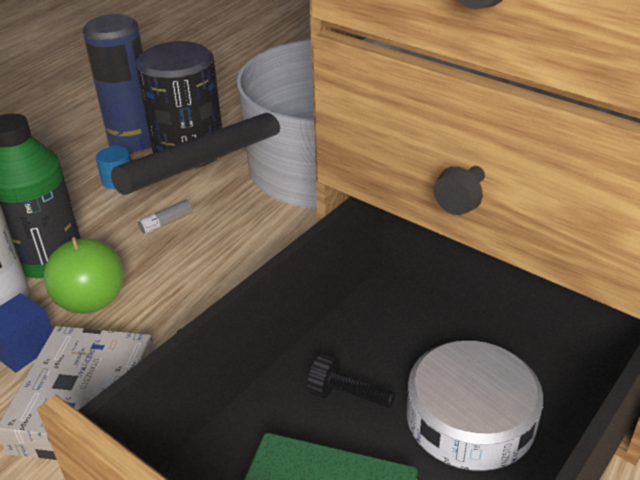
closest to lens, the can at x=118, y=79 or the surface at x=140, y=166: The surface at x=140, y=166.
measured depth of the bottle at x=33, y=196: 0.60 m.
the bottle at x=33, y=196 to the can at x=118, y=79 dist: 0.19 m.
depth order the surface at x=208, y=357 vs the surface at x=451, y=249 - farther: The surface at x=451, y=249.
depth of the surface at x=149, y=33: 1.04 m.
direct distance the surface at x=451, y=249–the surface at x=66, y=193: 0.32 m.
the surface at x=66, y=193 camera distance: 0.63 m.
